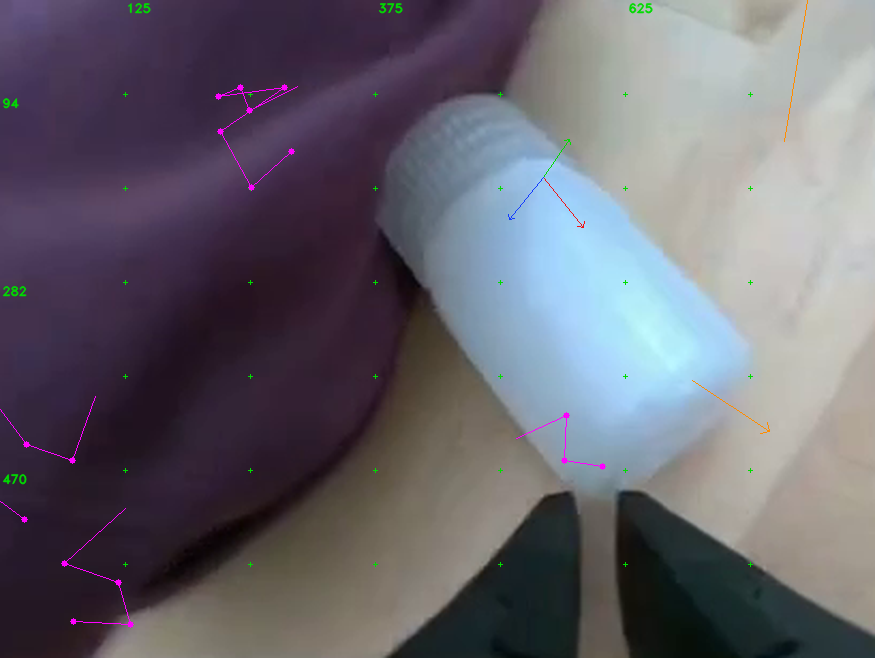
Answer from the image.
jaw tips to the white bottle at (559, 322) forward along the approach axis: 0.7 centimeters
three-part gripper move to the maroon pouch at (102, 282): Left: 5.6 centimeters; up: 4.1 centimeters; back: 2.4 centimeters
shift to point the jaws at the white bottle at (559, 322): Left: 0.6 centimeters; up: 2.9 centimeters
